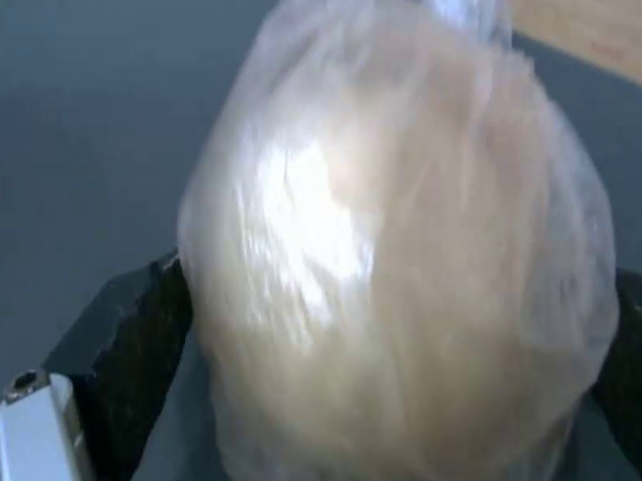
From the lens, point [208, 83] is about 176 millimeters away.
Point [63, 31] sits 192 millimeters from the camera.
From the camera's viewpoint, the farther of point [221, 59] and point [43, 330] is point [221, 59].
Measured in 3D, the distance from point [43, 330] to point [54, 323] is 4 millimeters.
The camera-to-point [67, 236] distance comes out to 154 millimeters.
